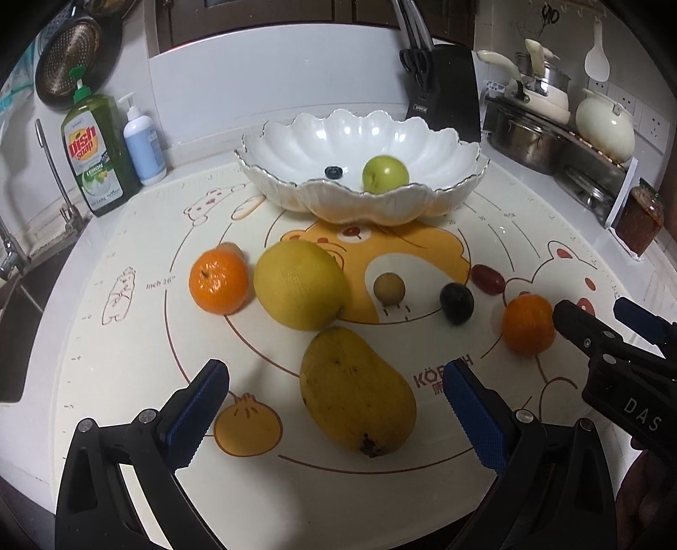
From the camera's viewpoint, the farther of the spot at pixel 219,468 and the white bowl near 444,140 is the white bowl near 444,140.
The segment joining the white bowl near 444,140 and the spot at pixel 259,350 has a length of 34.8 cm.
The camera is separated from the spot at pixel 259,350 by 16.5 cm.
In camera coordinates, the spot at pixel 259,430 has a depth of 13.0 cm.
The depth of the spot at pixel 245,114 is 40.1 cm.
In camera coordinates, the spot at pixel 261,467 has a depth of 11.6 cm.
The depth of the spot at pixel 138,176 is 34.7 cm.
